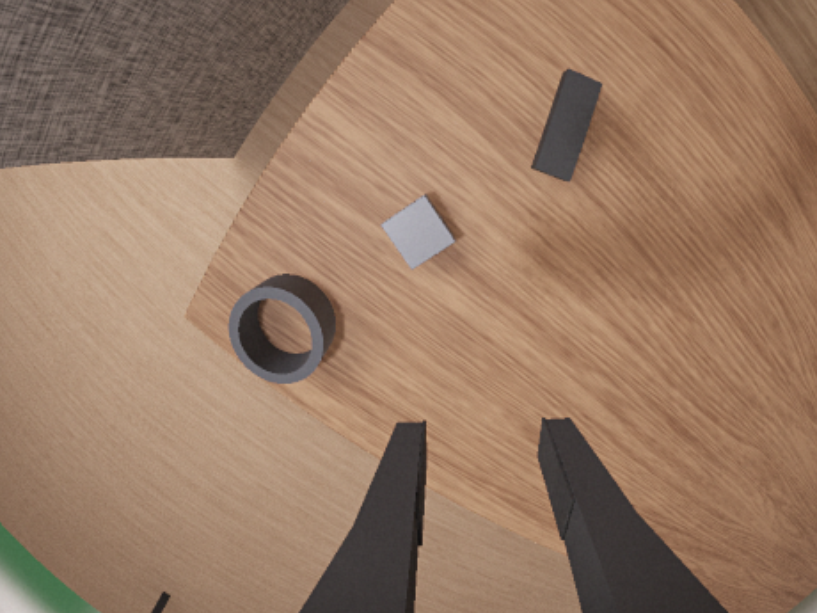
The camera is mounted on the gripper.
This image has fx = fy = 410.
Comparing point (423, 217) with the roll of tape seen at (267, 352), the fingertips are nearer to point (423, 217).
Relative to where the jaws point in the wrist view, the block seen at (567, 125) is 11.5 centimetres up.
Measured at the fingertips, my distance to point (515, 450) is 37.8 centimetres.
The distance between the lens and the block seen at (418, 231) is 34.9 centimetres.
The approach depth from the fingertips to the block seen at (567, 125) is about 26.9 centimetres.
